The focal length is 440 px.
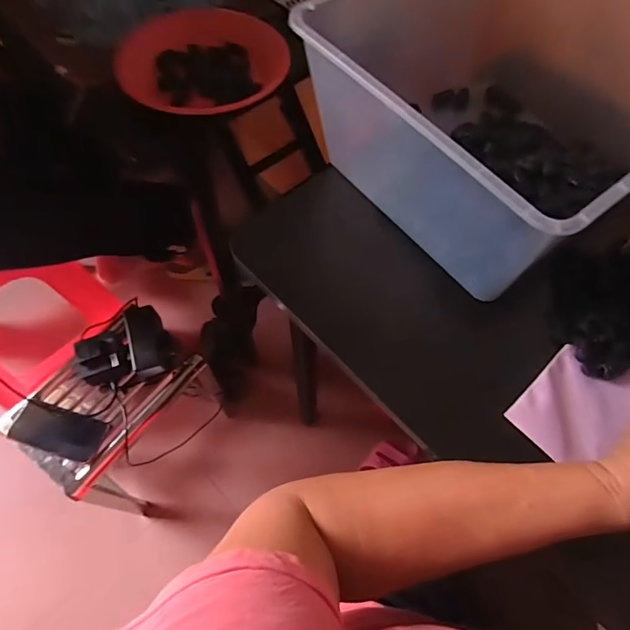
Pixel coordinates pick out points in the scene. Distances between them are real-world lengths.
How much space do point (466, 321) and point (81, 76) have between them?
570 mm

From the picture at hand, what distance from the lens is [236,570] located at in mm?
222

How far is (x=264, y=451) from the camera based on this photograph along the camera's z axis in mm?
1112

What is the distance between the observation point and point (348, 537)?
27.7 cm

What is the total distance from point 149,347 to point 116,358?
64 millimetres

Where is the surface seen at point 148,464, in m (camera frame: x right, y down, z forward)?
(-0.377, 0.346, 1.022)

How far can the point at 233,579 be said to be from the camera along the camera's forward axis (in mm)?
216

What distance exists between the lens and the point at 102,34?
24.09 inches

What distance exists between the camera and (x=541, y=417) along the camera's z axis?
0.348m

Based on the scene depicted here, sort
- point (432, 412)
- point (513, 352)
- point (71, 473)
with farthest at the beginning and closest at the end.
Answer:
point (71, 473), point (432, 412), point (513, 352)

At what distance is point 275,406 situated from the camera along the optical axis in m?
1.103

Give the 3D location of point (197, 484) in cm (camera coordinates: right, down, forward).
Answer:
(-27.9, 40.9, 105.9)

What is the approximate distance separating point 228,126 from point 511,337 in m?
0.506

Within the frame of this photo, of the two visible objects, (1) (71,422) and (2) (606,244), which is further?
(1) (71,422)

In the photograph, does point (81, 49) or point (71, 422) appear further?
point (71, 422)

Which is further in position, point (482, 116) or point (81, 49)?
point (81, 49)

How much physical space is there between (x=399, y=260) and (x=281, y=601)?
448 mm

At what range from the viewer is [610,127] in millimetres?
510

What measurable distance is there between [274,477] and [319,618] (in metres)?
0.949

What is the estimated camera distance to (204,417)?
1.083 metres

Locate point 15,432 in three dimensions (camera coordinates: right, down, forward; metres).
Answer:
(-0.508, 0.205, 0.785)

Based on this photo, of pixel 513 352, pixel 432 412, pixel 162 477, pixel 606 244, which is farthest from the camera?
pixel 162 477

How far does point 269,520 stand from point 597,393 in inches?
11.50
